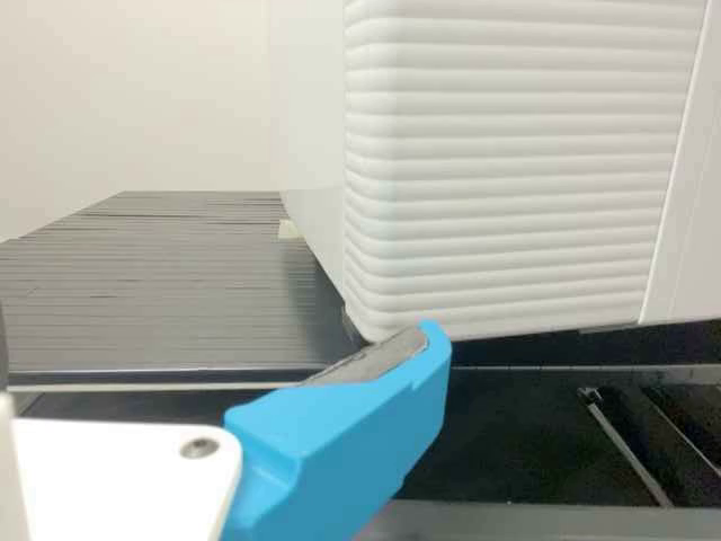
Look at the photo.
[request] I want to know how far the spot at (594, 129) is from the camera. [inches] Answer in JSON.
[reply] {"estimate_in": 5.2}
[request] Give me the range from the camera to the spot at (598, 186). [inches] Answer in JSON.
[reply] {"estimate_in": 5.4}
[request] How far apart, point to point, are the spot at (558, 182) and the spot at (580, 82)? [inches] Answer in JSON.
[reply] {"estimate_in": 1.0}
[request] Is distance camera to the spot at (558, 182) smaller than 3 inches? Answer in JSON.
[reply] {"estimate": false}
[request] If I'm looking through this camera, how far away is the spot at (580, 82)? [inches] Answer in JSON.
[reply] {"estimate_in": 5.0}
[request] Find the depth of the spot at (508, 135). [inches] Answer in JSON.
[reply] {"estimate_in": 5.1}
